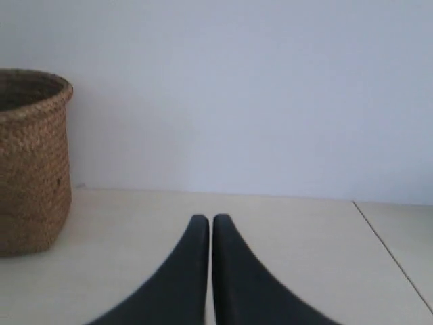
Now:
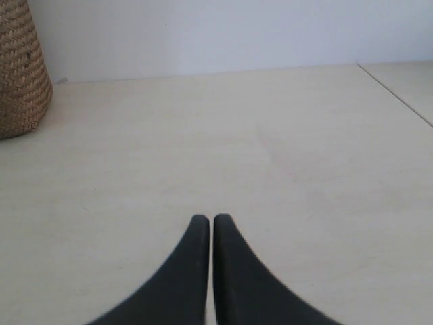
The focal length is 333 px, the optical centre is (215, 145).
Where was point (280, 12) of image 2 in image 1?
[285, 152]
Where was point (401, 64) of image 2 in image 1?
[393, 206]
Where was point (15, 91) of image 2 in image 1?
[41, 216]
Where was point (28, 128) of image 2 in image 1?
[44, 248]
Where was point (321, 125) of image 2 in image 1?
[315, 275]
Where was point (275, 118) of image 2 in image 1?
[274, 259]
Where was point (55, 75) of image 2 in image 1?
[75, 181]
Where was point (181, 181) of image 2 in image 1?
out of view
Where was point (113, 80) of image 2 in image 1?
[127, 191]
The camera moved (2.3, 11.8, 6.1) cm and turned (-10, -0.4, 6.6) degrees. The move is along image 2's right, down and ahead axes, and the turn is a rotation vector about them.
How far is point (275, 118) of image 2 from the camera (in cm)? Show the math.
Same point in image 1: (274, 259)
Lens distortion: small
With the camera's turn undone = (274, 259) rotated by (10, 0.4, -6.6) degrees = (283, 190)
Disparity in y = 190 − 118 = 72 px
Pixels from centre = 190 − 145 = 45 px
Depth = (focal length × move down − pixels from centre × move ahead) ÷ disparity = (333 × 11.8 − 45 × 6.1) ÷ 72 = (3929.4 − 274.5) ÷ 72 = 3654.9 ÷ 72 = 50.8 cm
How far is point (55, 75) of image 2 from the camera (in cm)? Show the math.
Same point in image 1: (75, 181)
Lens distortion: small
With the camera's turn undone = (75, 181) rotated by (10, 0.4, -6.6) degrees = (80, 138)
Disparity in y = 138 − 75 = 63 px
Pixels from centre = 138 − 145 = -7 px
Depth = (focal length × move down − pixels from centre × move ahead) ÷ disparity = (333 × 11.8 − (-7) × 6.1) ÷ 63 = (3929.4 − (-42.7)) ÷ 63 = 3972.1 ÷ 63 = 63.0 cm
